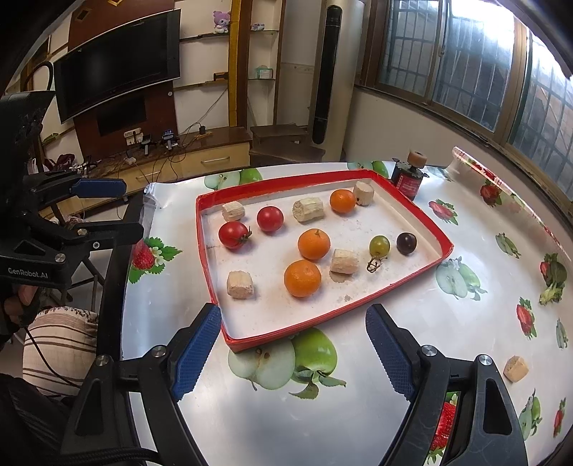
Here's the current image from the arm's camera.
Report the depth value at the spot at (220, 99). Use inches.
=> 62.7 in
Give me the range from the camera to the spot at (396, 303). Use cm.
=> 21.6 cm
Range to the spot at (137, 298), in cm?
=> 17.6 cm
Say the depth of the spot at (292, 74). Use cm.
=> 159.4 cm
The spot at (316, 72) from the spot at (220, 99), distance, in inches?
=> 34.5 in
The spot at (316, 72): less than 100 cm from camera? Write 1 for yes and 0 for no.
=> 0
